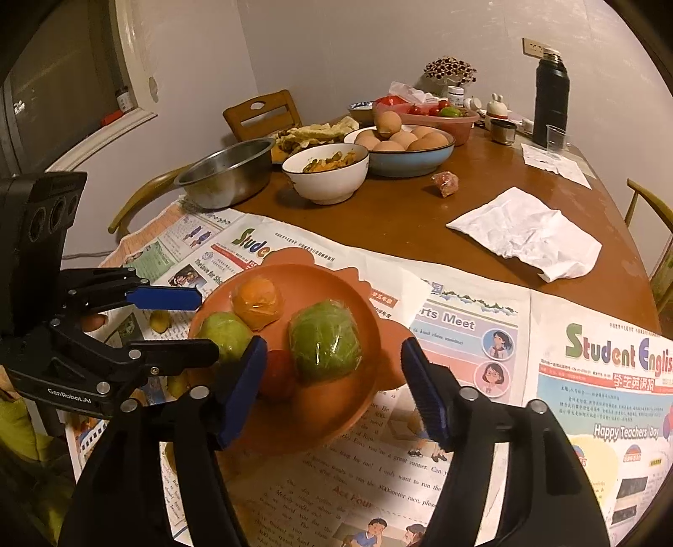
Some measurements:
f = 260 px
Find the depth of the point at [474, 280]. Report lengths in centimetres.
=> The camera is 20.1 centimetres from the point at [474, 280].
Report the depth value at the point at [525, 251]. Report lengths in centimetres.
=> The point at [525, 251] sits about 20.4 centimetres away.
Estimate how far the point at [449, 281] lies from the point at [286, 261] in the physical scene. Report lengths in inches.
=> Estimated: 5.6 inches.
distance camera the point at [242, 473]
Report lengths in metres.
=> Somewhere near 0.121 metres.
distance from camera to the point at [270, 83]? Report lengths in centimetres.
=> 105.8 centimetres from the camera.
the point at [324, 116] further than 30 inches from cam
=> Yes.
